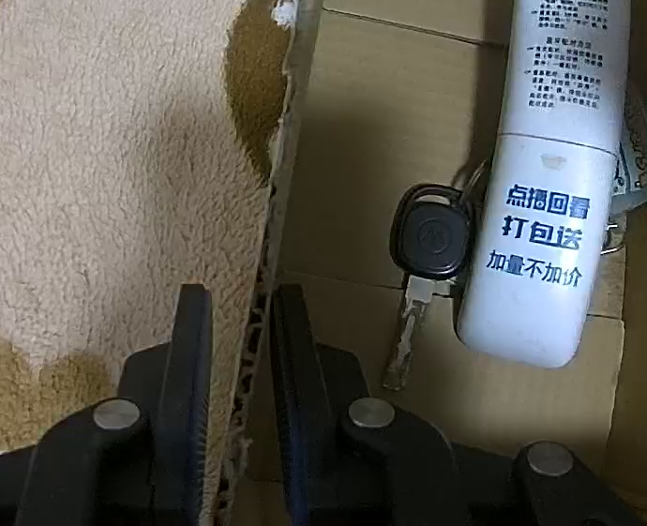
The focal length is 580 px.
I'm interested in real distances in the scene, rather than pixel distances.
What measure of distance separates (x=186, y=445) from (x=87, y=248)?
0.435ft

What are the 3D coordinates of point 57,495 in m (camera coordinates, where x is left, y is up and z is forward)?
(0.031, -0.030, 0.062)

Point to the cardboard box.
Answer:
(294, 67)

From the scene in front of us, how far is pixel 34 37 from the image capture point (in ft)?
0.672

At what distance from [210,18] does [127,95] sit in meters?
0.046

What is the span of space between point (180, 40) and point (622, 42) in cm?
16.1

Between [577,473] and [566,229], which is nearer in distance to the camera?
[577,473]

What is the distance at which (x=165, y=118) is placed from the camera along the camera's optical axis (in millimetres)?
201

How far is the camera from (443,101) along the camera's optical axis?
0.661 ft

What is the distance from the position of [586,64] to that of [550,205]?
0.144 feet

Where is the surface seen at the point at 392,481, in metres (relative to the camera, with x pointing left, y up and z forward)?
(-0.010, -0.029, 0.072)

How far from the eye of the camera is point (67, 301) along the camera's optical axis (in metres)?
0.187

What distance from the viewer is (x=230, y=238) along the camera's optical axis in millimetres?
194

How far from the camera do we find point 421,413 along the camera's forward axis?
0.186 meters

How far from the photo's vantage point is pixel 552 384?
192 millimetres

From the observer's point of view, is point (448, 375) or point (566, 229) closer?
point (566, 229)

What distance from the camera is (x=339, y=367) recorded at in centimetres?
9.7

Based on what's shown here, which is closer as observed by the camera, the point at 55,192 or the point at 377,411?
the point at 377,411
